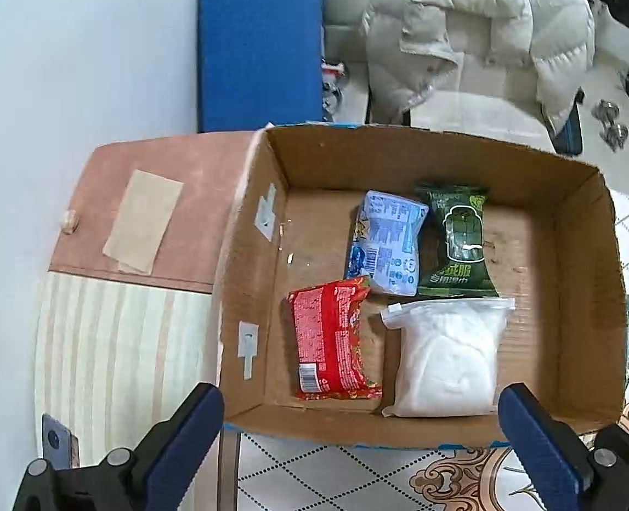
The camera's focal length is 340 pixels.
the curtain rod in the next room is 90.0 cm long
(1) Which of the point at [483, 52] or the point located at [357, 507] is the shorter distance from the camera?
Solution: The point located at [357, 507]
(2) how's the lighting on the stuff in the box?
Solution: it's bright enough to see everything in the box clearly.
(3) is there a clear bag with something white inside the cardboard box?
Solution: yes, there is
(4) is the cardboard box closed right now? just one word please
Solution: no
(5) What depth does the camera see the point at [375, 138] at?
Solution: 11.2 inches
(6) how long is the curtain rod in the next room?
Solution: 90.0 cm
